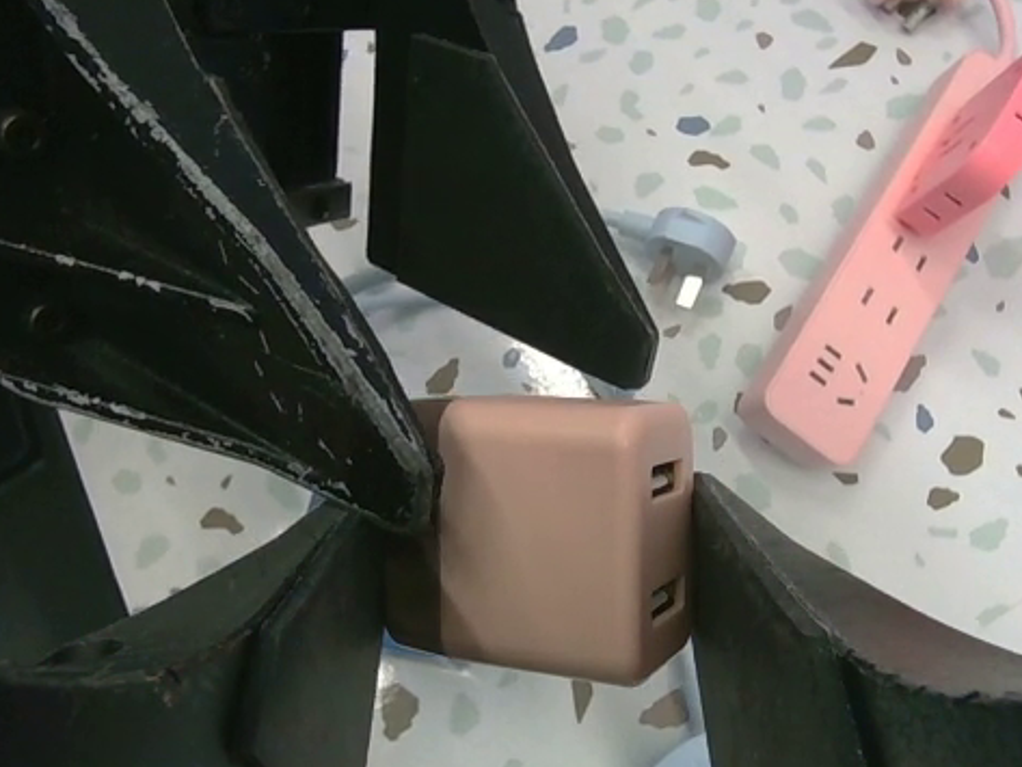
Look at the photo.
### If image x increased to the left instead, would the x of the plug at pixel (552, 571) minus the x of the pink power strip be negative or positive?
positive

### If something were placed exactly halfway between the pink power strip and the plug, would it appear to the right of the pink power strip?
no

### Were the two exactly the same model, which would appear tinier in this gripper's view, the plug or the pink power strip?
the pink power strip

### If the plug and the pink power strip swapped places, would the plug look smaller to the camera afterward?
yes

